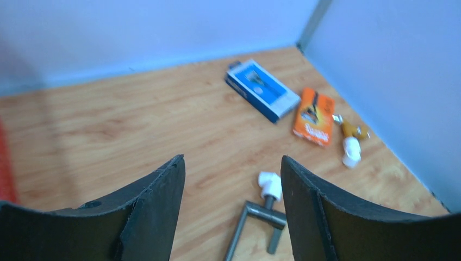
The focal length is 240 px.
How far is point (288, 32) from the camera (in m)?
0.83
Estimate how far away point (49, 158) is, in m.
0.43
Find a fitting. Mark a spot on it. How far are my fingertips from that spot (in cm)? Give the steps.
Where the fingertips would meet: pixel (232, 160), depth ~ 14.9 cm
Fitting: pixel (270, 185), depth ~ 47.1 cm
Ahead = object depth - fingertip depth = 47.1 - 14.9 = 32.2 cm
Right of the fingertips ~ 7.3 cm
Down from the fingertips ~ 8.7 cm
Total distance = sqrt(ahead**2 + right**2 + down**2) = sqrt(32.2**2 + 7.3**2 + 8.7**2) = 34.1 cm
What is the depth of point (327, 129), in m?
0.62
